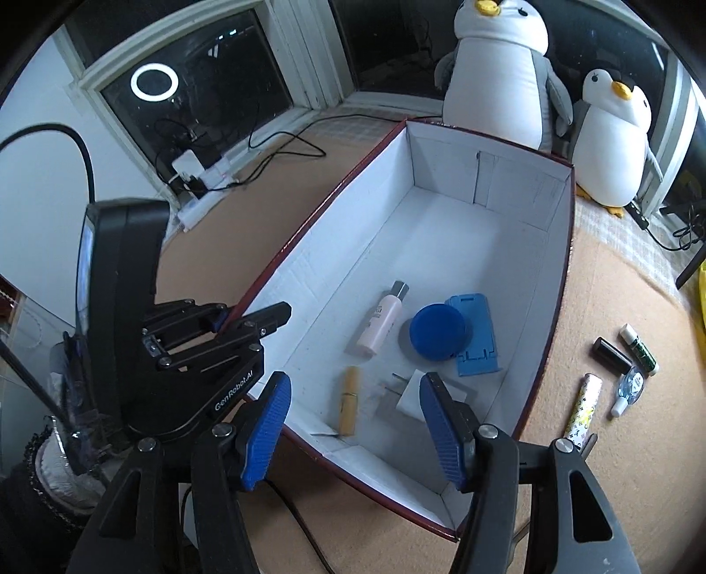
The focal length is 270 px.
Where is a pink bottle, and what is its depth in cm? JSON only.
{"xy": [381, 326], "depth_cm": 23.5}
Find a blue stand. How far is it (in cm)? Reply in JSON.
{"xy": [477, 338], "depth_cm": 22.2}
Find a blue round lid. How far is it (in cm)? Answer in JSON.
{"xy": [438, 328], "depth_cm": 22.5}
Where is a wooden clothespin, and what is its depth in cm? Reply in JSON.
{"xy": [349, 406], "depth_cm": 22.0}
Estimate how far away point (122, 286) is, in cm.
6.4
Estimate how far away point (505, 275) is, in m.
0.247
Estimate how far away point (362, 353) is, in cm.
24.5
